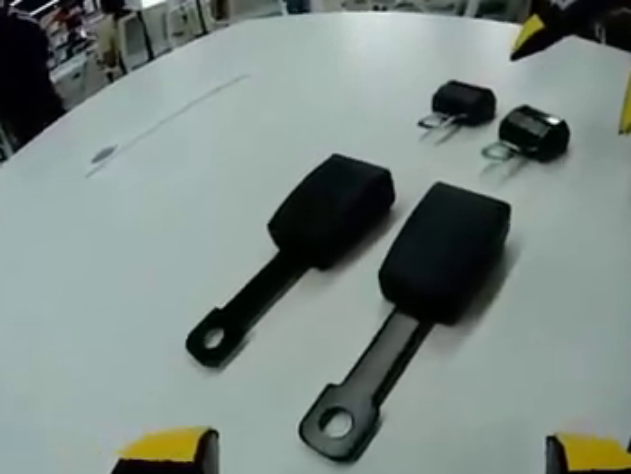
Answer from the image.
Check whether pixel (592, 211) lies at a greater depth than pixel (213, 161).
no
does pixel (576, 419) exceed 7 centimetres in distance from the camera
yes
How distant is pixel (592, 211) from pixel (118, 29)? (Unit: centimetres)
228.1 centimetres
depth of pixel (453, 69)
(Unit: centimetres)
42.4 centimetres
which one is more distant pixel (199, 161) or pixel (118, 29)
pixel (118, 29)
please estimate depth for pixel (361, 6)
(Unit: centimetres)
323.5 centimetres
